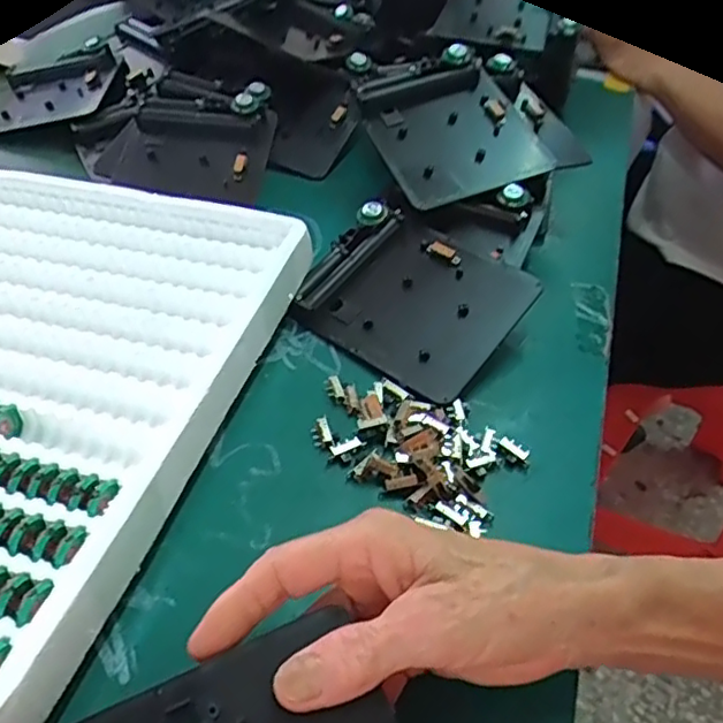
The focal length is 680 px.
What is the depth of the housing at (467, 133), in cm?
49.2
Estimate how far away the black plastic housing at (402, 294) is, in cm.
42.8
